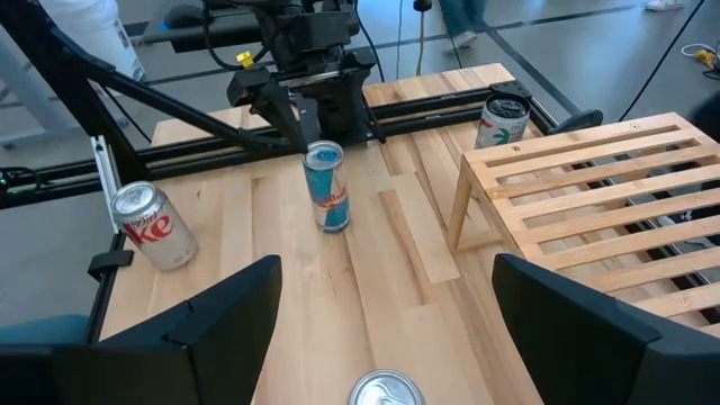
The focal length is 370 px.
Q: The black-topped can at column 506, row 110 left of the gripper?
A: No
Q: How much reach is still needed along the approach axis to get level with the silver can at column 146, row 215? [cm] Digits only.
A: 31.1
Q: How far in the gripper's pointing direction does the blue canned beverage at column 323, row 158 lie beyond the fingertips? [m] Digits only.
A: 0.346
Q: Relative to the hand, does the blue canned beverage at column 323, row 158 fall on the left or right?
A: left
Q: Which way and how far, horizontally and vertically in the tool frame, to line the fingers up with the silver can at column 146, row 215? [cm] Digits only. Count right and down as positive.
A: [-26.6, 11.1]
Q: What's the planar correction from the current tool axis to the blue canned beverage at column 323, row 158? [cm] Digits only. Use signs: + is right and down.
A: [-5.3, 4.9]
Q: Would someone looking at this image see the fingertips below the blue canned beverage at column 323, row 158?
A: Yes
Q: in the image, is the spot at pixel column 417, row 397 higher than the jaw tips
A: No
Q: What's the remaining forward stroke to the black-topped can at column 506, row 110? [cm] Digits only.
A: 37.7
